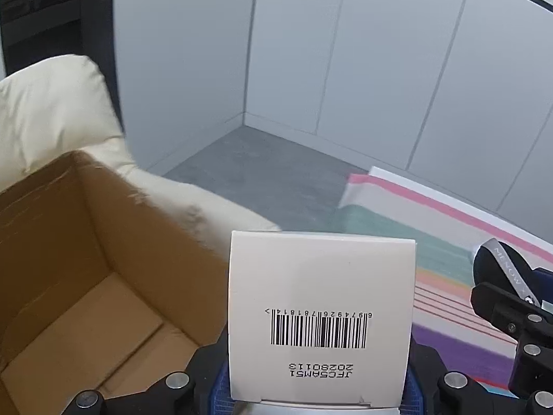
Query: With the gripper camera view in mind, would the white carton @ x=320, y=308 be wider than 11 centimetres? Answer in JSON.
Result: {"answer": false}
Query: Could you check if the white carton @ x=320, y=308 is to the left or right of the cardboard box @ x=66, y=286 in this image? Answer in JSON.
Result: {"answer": "right"}
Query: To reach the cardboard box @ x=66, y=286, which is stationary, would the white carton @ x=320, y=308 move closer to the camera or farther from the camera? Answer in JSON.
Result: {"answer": "farther"}
